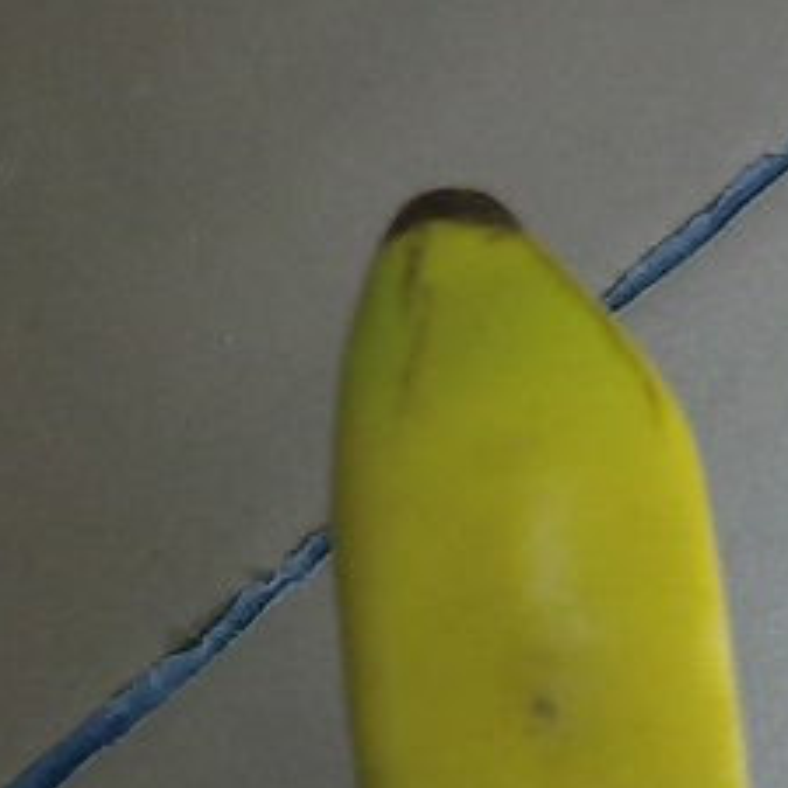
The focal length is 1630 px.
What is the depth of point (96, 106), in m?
0.293
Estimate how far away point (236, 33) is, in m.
0.298
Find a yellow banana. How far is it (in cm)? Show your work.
Position in the image: (551, 754)
Edge pixels: (344, 620), (721, 583)
Apparent size = √((721 − 344)² + (620 − 583)²) = 379 px
True size ≈ 3.4 cm
Depth = focal length × true size / apparent size = 1630 × 3.4 / 379 = 14.6 cm
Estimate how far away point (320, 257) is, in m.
0.324
